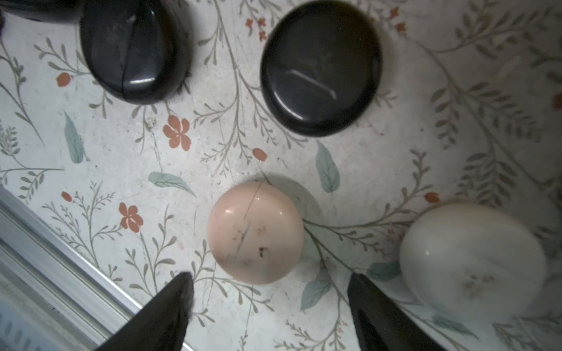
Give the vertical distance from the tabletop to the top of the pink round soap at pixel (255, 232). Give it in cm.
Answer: Its top is 2.1 cm up.
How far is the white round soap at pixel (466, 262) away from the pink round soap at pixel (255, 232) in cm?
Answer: Close to 8.6 cm.
